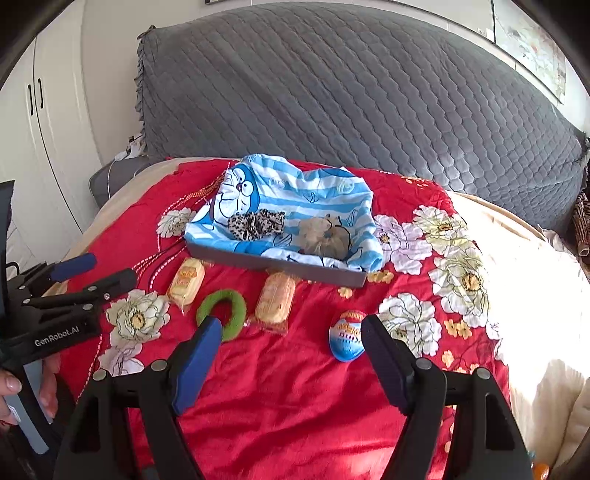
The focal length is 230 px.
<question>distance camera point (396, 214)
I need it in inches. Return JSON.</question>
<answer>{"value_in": 17.4}</answer>
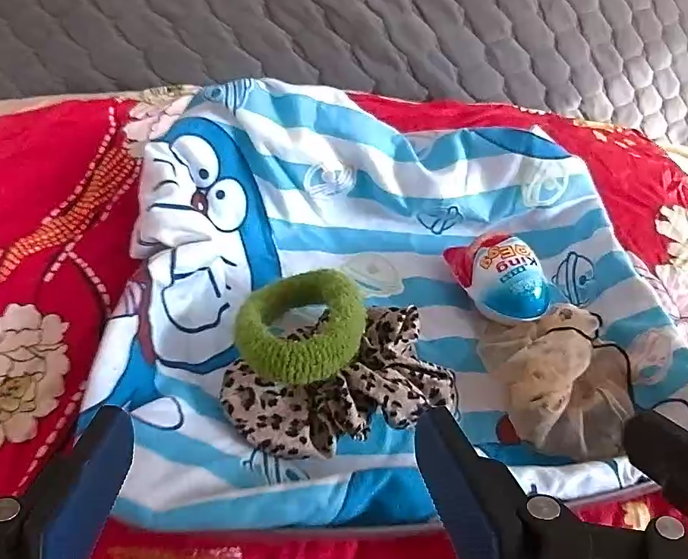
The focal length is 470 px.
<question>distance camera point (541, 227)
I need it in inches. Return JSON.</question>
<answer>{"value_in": 12.5}</answer>
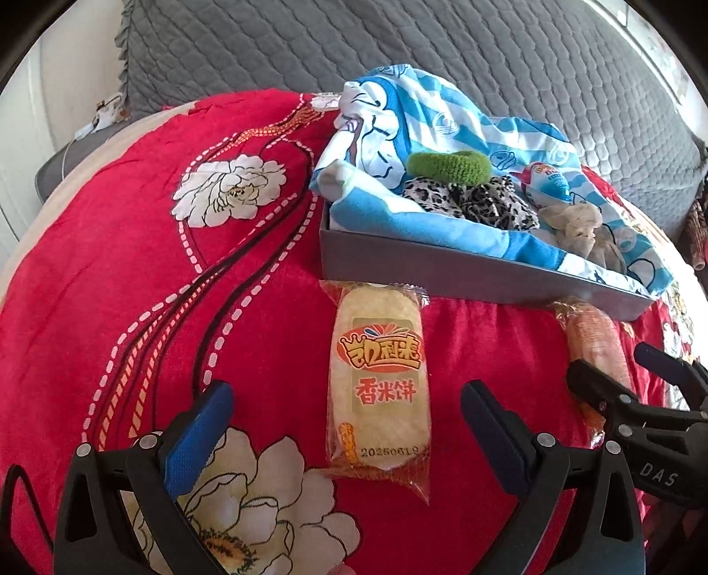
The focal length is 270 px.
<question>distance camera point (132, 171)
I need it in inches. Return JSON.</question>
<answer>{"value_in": 6.6}</answer>
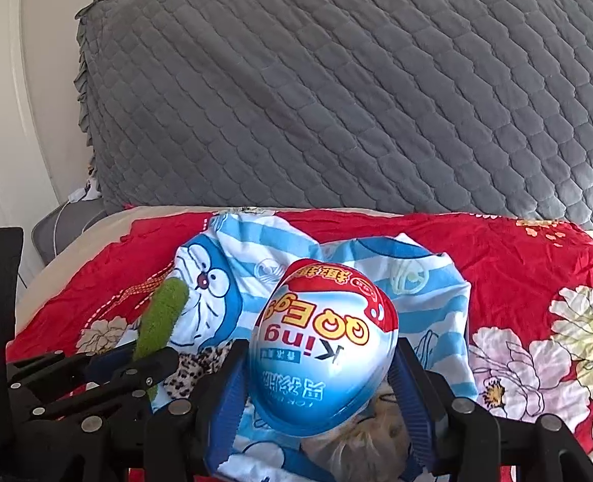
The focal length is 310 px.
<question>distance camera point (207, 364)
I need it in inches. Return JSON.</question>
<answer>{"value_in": 10.1}</answer>
